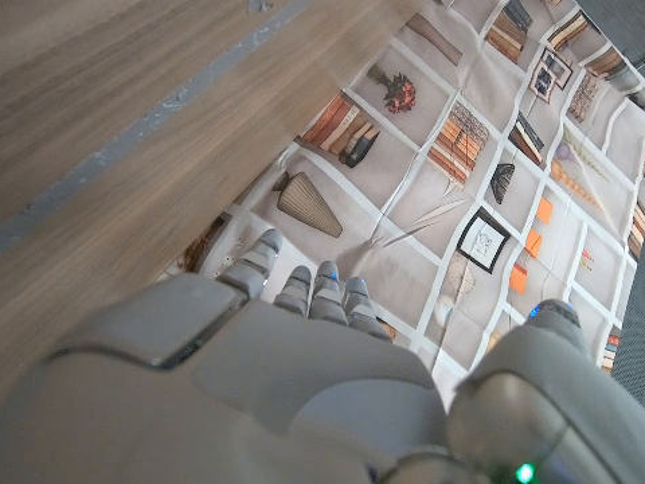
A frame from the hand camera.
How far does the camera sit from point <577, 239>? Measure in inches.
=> Roughly 26.2 in
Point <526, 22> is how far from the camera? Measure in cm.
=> Roughly 80.1 cm
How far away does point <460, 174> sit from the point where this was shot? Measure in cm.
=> Roughly 62.0 cm
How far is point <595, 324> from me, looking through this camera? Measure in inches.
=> Roughly 24.6 in
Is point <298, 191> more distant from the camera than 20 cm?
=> Yes
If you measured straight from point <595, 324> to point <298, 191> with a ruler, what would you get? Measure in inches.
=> Roughly 29.3 in
